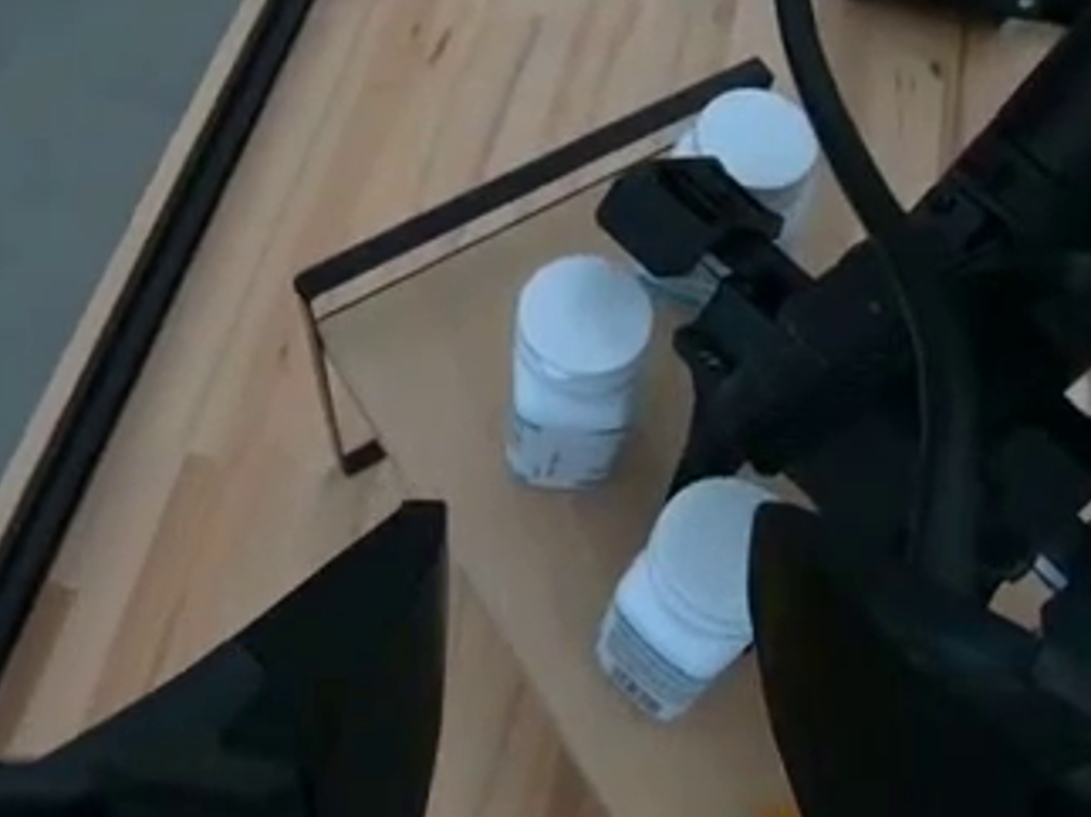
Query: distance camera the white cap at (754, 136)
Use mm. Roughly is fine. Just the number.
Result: 345
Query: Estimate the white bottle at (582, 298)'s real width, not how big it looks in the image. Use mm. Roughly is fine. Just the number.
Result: 35
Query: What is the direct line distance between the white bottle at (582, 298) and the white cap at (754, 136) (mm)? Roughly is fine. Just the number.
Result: 83
